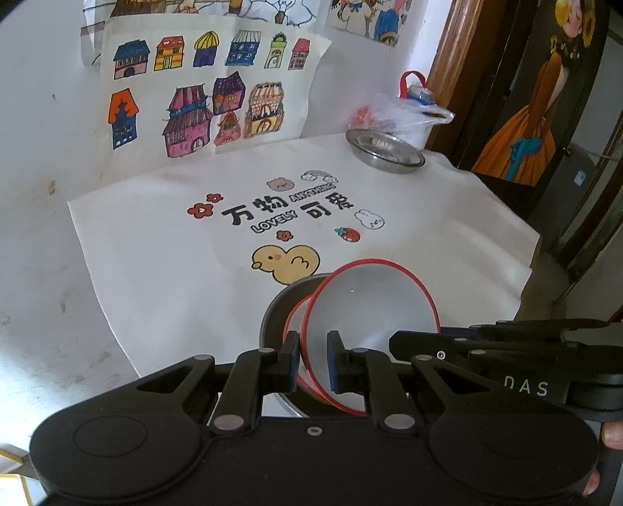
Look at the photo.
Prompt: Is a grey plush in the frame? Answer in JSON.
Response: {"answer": false}

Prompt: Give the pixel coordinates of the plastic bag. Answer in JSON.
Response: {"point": [409, 113]}

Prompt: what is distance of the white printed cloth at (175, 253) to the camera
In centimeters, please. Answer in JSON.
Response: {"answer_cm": 27.3}

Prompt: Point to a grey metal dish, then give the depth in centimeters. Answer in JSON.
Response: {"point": [274, 311], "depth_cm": 19.2}

